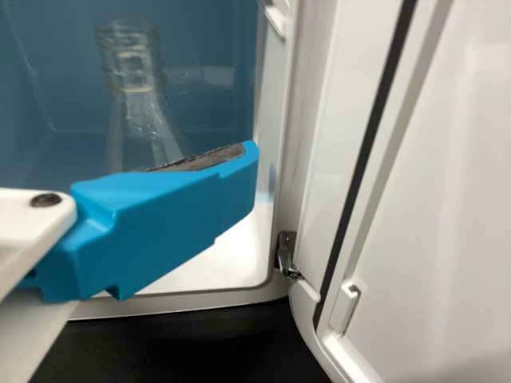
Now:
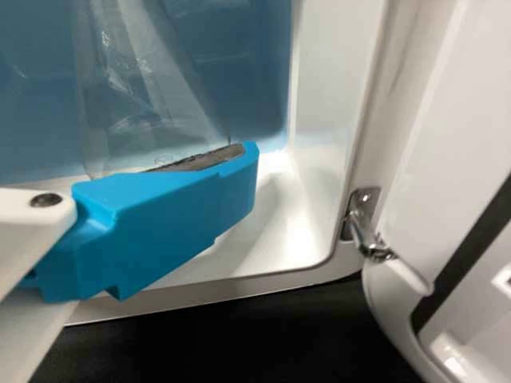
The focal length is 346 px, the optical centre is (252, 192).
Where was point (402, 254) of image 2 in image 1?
[305, 274]
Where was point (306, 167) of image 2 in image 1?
[259, 216]
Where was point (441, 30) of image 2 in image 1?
[310, 153]
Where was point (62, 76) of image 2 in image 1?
[85, 133]
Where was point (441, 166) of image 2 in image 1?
[316, 220]
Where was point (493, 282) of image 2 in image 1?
[342, 287]
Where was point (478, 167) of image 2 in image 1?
[329, 222]
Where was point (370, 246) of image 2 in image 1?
[288, 269]
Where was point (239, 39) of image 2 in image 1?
[224, 117]
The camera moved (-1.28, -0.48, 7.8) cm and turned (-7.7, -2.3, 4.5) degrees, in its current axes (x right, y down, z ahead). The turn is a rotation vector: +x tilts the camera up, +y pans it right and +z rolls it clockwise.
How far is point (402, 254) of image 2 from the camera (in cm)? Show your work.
Same point in image 1: (305, 274)
Lens distortion: small
With the camera's turn undone = (305, 274) rotated by (7.7, 2.3, -4.5) degrees = (322, 222)
Parallax in x = 322 - 402 = -80 px
Pixels from centre = 322 - 252 = 70 px
Depth = (focal length * move right - pixels from centre * move ahead) / parallax = (346 * (-1.28) - 70 * 7.8) / (-80) = (-442.88 - 546) / (-80) = -988.88 / (-80) = 12.4 cm
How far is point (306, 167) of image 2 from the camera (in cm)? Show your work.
Same point in image 1: (259, 216)
Lens distortion: small
With the camera's turn undone = (259, 216) rotated by (7.7, 2.3, -4.5) degrees = (273, 168)
Parallax in x = 273 - 306 = -33 px
Pixels from centre = 273 - 252 = 21 px
Depth = (focal length * move right - pixels from centre * move ahead) / parallax = (346 * (-1.28) - 21 * 7.8) / (-33) = (-442.88 - 163.8) / (-33) = -606.68 / (-33) = 18.4 cm
